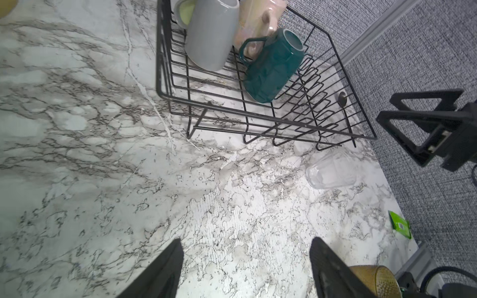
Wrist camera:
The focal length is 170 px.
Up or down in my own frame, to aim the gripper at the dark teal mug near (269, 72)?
up
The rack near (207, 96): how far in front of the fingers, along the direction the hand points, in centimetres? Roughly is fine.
around 27 centimetres
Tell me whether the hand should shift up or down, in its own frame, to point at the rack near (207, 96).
up
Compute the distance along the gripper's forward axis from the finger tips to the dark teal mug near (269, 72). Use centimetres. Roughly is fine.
around 27 centimetres
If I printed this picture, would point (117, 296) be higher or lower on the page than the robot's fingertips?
lower
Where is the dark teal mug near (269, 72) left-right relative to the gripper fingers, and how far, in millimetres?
47 millimetres right
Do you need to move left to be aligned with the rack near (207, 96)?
yes
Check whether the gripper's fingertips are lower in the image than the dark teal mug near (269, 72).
yes
